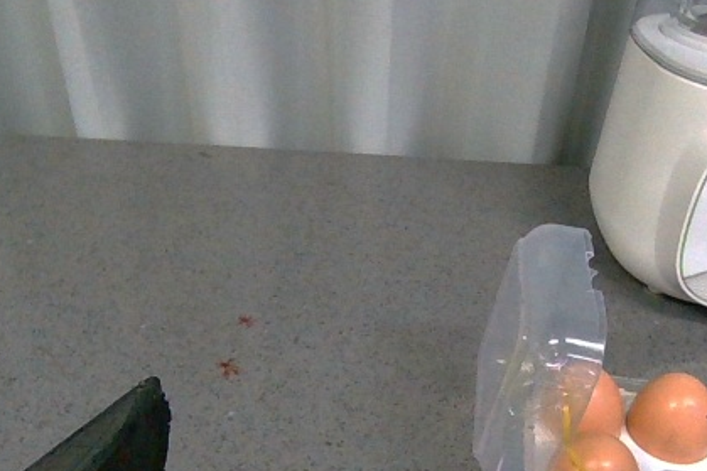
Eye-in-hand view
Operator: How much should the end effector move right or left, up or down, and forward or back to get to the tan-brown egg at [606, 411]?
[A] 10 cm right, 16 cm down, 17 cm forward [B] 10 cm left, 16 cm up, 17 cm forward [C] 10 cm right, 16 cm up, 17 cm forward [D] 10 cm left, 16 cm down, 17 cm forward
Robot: A
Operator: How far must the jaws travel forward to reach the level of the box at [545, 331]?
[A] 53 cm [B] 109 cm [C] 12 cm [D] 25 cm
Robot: C
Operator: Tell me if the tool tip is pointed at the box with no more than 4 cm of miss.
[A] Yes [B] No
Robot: B
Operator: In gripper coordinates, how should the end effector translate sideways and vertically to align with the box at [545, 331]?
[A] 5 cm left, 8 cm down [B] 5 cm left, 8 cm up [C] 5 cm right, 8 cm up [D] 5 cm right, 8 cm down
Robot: D
